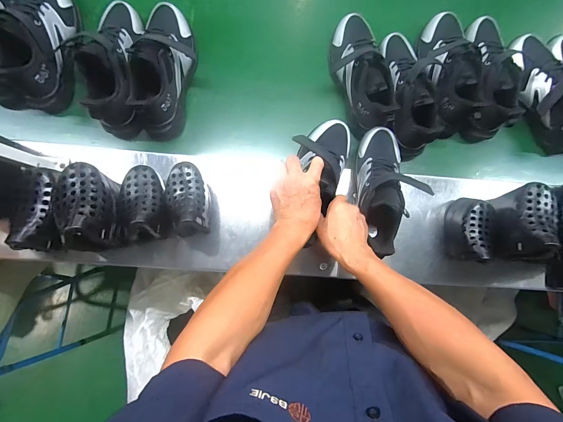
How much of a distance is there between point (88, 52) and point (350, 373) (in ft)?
2.075

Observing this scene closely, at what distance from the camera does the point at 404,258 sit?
61.3cm

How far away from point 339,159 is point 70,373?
4.871ft

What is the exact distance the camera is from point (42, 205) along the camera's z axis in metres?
0.517

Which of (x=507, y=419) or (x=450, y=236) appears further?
(x=450, y=236)

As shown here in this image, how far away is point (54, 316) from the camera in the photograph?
4.315 ft

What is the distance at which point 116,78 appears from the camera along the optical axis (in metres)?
0.545

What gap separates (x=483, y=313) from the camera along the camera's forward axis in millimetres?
941

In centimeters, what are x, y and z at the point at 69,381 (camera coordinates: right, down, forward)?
(-92.7, 75.0, 125.6)

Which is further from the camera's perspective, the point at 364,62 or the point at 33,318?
the point at 33,318

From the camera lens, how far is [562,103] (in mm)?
617

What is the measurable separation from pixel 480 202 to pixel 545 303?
1.024 metres

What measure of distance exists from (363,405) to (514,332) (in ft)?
4.647

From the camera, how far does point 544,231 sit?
17.85 inches

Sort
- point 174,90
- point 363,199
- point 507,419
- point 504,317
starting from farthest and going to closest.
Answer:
point 504,317 → point 174,90 → point 363,199 → point 507,419

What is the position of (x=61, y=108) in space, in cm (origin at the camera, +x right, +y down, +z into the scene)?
(-46.1, -21.5, 62.4)

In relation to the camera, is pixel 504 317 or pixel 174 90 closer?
pixel 174 90

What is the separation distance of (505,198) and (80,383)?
5.645 feet

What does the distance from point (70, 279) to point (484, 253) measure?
1.518 metres

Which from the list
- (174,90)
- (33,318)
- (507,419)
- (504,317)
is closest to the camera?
(507,419)

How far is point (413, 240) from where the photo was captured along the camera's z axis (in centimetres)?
61.3

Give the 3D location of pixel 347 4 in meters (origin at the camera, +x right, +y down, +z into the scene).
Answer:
(0.163, -0.501, 0.699)

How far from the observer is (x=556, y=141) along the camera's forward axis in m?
0.653
